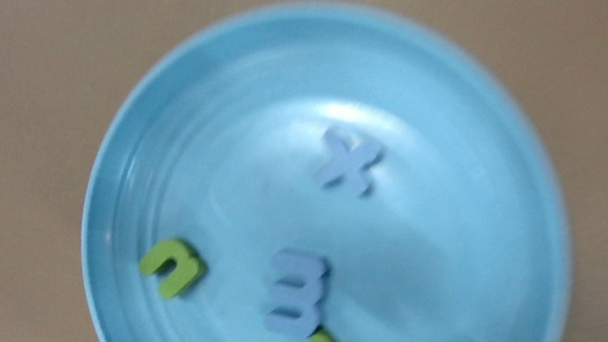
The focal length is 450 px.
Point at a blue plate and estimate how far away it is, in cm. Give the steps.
Pixel: (442, 277)
Edge pixels: (82, 243), (569, 243)
Apparent size = 569 - 82 = 487 px
Actual size ≈ 19.7 cm
Depth = focal length × actual size / apparent size = 450 × 19.7 / 487 = 18.2 cm
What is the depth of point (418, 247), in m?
0.184
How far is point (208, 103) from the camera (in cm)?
19.2
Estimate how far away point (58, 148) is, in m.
0.222
